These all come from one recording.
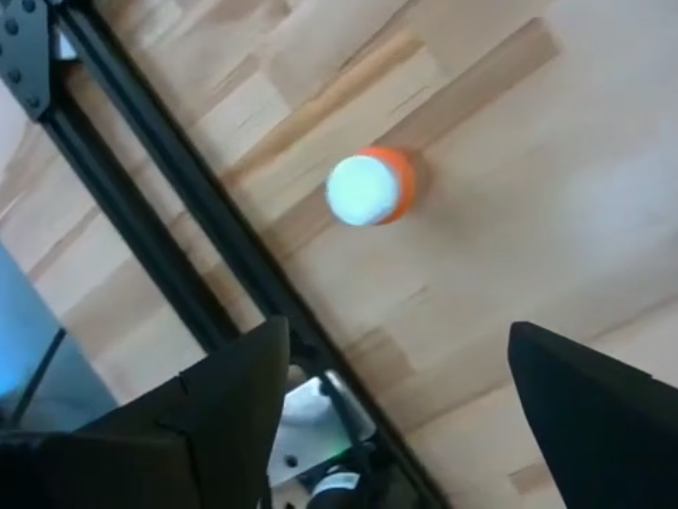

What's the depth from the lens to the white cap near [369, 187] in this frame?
17.1 centimeters.
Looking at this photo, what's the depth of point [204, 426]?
6.3 centimeters.
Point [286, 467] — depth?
30.0 centimeters.
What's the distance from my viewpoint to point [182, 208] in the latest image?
31.2 centimeters.
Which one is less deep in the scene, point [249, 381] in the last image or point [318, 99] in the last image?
Point [249, 381] in the last image.
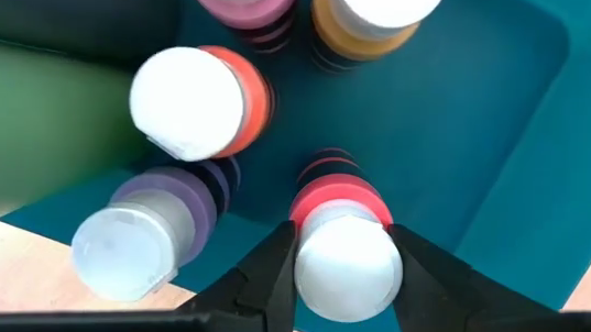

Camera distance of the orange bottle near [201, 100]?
8.5 centimeters.
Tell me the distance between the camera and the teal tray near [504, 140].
19.1 centimeters.
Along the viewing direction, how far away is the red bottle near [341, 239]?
8.6 centimeters.
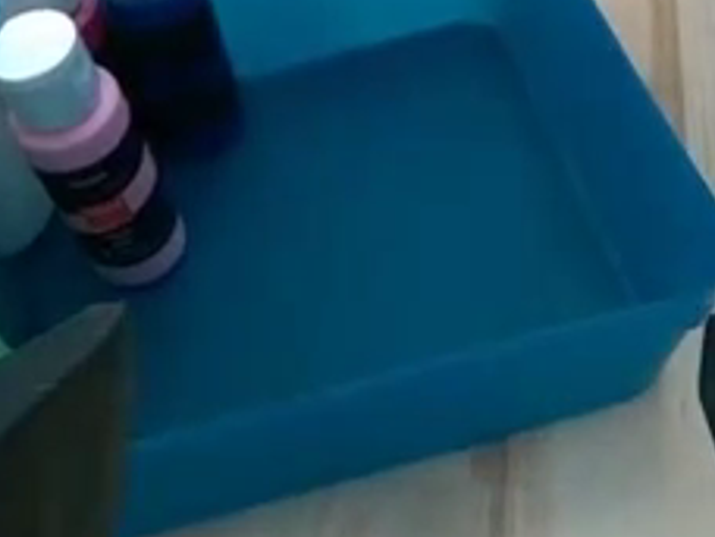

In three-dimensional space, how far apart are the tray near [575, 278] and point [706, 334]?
21.9 centimeters.
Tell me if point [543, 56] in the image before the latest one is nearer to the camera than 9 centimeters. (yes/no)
No.
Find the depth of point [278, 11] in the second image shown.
11.1 centimeters.
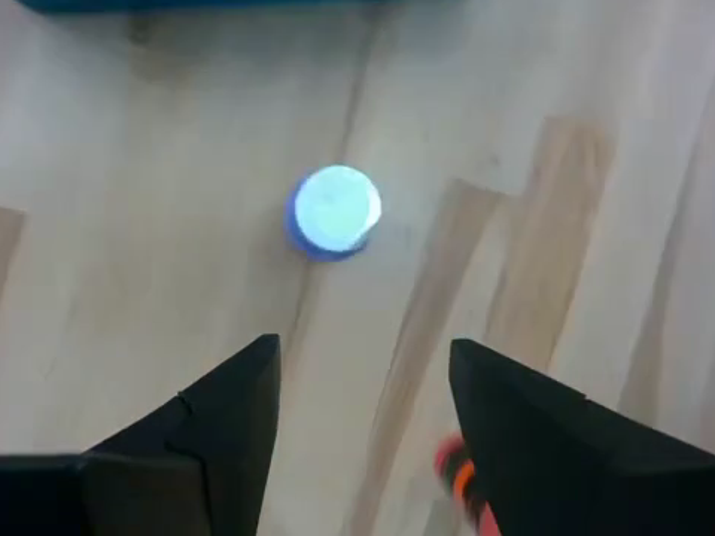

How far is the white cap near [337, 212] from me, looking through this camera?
14.9 centimeters.
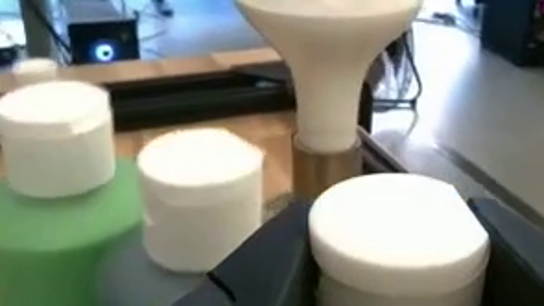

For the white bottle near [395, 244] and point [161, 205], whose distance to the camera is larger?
Point [161, 205].
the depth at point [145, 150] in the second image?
16.7 centimeters.
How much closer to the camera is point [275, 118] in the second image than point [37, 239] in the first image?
16.0 centimeters.
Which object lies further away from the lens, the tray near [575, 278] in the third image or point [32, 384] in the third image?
The tray near [575, 278] in the third image.
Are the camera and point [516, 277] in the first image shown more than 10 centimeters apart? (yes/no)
Yes.
